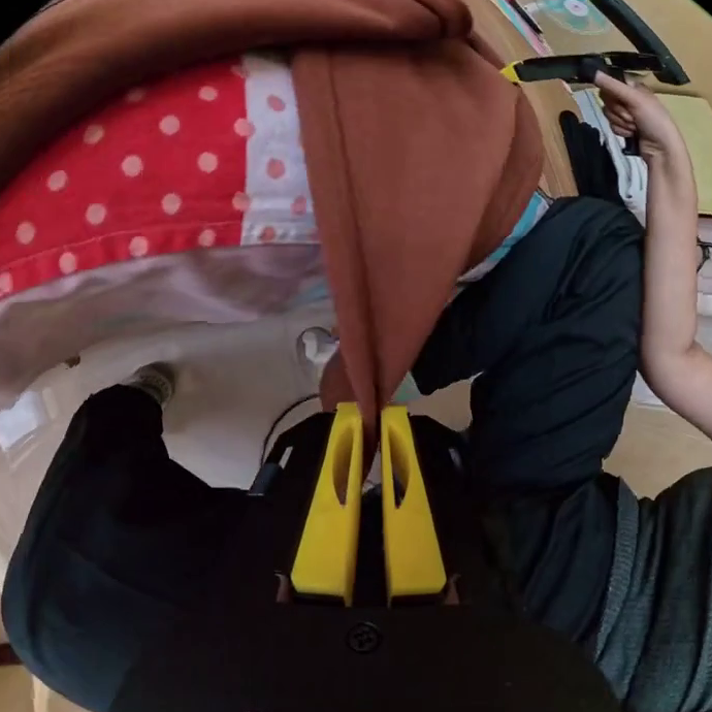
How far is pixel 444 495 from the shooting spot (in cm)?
7.4

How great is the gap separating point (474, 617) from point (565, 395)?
15.89 inches

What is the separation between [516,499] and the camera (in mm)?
359

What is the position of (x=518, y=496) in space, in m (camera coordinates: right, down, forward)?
(0.253, 0.211, 0.369)

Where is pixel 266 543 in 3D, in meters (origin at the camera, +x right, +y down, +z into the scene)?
(-0.024, 0.046, 0.062)

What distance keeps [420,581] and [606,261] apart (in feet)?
1.432

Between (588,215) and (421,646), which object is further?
(588,215)

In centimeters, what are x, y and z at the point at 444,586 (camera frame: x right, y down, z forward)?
(2.0, 5.2, 5.1)

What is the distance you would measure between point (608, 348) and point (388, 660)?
1.424 ft

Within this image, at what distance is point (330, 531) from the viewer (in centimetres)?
6.5

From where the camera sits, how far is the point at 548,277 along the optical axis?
0.346 m

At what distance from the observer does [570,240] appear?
326 mm

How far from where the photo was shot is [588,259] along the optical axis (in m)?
0.307

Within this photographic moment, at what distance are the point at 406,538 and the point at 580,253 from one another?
16.94 inches

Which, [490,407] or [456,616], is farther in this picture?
[490,407]

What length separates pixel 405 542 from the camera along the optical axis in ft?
0.203

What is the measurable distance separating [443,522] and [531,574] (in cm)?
34.8

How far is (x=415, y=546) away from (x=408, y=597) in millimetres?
13

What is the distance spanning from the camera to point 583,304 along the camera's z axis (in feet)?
1.029

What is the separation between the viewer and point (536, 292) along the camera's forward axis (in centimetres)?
36.0
